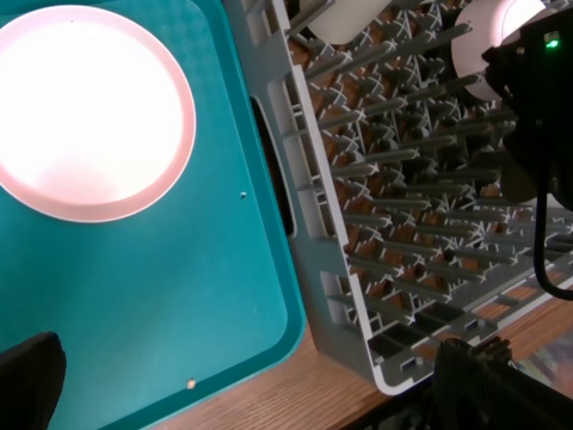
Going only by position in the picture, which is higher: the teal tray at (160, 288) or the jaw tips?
the teal tray at (160, 288)
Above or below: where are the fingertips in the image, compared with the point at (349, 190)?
below
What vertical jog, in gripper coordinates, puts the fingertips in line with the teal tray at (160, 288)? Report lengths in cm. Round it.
down: 16
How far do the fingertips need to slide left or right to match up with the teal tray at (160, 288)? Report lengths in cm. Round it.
left: 9
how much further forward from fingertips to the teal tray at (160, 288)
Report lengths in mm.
245
